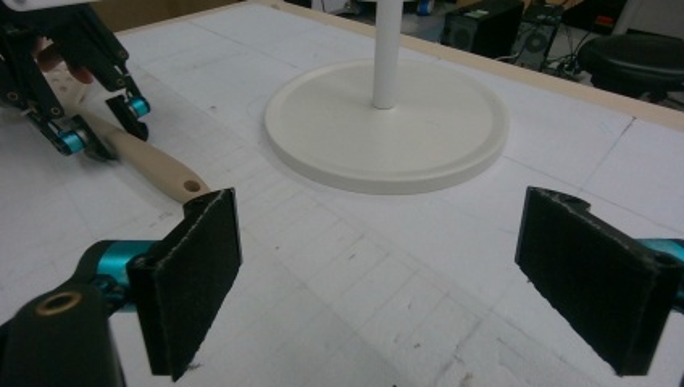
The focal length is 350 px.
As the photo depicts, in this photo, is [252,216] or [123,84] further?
[123,84]

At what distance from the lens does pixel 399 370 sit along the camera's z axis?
153 millimetres

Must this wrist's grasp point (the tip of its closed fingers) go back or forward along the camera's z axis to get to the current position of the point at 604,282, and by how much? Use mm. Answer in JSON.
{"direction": "back", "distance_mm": 42}

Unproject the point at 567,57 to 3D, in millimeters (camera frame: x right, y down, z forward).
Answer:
(1142, -688, 1762)

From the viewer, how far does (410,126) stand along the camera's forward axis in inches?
11.04

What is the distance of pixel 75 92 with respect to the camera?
0.368 metres

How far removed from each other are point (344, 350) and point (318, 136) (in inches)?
6.49

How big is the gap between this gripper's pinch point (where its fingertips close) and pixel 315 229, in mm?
109

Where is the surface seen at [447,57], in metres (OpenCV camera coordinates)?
(0.127, -0.163, 0.418)

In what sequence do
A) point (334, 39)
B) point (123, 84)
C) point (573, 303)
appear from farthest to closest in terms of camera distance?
point (334, 39), point (123, 84), point (573, 303)

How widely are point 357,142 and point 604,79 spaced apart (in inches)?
38.06

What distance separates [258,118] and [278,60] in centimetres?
13.8

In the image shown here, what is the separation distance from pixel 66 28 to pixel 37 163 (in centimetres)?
11.2

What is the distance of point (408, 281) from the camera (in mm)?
186

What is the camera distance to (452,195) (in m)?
0.235

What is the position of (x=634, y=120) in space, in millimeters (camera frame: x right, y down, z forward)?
(250, -62, 296)

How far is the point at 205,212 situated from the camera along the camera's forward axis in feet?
0.279

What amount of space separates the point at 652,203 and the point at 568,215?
0.665ft

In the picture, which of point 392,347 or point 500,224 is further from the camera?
point 500,224

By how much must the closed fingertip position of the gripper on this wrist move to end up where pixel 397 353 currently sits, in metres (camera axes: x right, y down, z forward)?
(0.017, 0.066, 0.046)

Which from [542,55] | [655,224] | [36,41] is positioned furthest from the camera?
[542,55]

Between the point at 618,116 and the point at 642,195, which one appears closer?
the point at 642,195

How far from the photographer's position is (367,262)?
7.75 inches

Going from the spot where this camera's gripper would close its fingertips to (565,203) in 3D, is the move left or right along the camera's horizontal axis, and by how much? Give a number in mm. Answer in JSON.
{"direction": "right", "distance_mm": 45}

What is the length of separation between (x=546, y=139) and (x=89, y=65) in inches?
13.95

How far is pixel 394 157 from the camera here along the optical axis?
251 millimetres

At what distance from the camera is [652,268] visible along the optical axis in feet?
0.197
